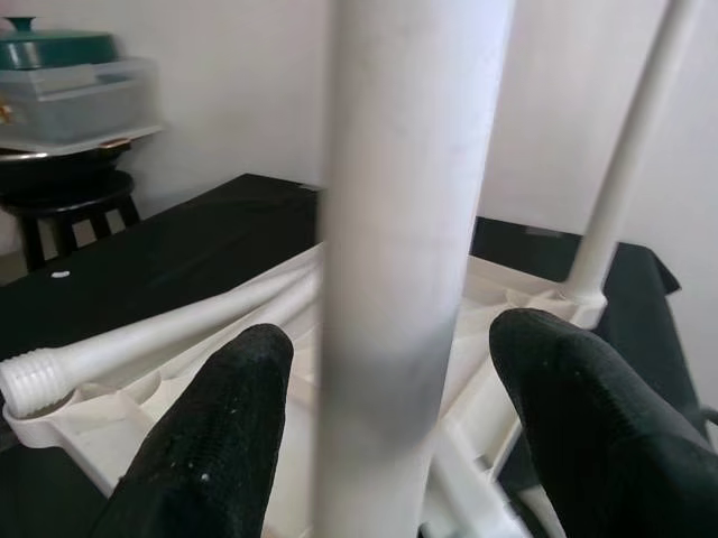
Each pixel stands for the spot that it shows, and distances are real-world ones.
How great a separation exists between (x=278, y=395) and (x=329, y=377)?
0.016m

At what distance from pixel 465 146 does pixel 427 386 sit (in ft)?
0.162

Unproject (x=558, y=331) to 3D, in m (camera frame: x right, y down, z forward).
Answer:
(0.035, 0.011, 0.081)

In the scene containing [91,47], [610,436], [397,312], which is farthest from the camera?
[91,47]

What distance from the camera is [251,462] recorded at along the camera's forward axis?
7.0cm

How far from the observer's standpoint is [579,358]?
0.239ft

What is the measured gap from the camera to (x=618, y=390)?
0.214ft

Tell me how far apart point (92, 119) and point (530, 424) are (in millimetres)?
1007

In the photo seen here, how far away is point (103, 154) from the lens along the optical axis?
34.73 inches

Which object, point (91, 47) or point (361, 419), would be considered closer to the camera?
point (361, 419)

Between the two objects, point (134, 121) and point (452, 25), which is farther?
point (134, 121)

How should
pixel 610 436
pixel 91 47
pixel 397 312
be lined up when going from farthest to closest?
pixel 91 47 → pixel 397 312 → pixel 610 436

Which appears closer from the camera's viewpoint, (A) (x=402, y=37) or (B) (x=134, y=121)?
(A) (x=402, y=37)

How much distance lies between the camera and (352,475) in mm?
104

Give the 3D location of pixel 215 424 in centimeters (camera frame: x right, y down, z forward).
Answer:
(-2.2, 2.2, 6.6)

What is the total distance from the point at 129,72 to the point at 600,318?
913mm

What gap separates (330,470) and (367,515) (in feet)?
0.045

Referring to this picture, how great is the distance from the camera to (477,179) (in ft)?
0.281

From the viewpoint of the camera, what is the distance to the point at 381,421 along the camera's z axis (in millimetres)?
96

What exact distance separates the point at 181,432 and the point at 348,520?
61mm

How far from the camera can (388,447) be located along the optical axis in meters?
0.100

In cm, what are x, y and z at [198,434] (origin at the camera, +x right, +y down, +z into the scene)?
(-2.3, 2.3, 6.4)

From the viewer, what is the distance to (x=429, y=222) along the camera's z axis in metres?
0.083
